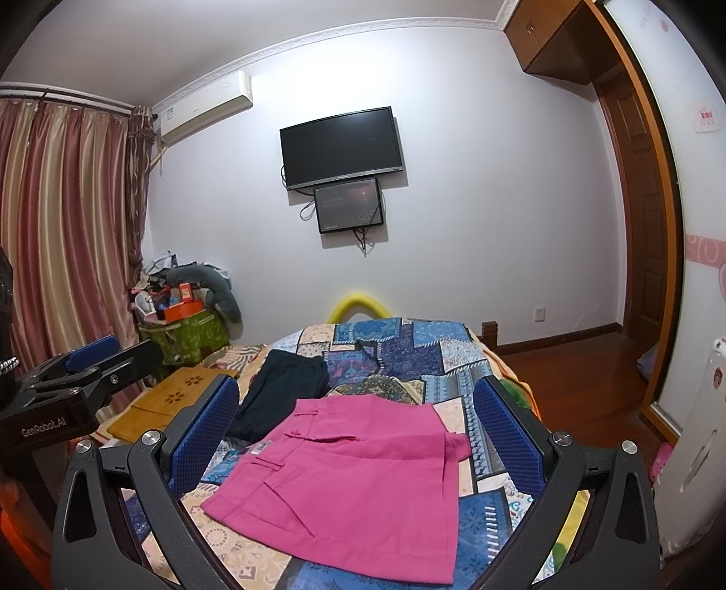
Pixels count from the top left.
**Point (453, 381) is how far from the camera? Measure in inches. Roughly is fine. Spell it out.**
Twenty-six inches

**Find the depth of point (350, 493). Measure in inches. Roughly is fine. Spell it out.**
Eleven inches

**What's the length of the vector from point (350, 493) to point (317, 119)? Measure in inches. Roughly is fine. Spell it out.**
Seventy-two inches

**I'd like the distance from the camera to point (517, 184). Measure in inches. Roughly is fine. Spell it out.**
Fifty-seven inches

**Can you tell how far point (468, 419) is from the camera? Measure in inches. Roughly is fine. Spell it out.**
Nineteen inches

